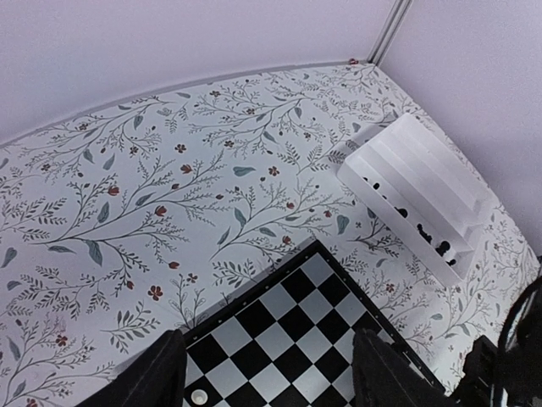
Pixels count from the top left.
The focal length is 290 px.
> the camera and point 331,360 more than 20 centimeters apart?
yes
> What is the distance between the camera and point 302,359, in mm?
274 millimeters
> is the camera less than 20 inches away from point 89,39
yes
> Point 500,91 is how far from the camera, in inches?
19.4 inches
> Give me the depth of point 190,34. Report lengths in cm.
43.2 centimeters
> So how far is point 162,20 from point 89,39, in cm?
12.0 centimeters
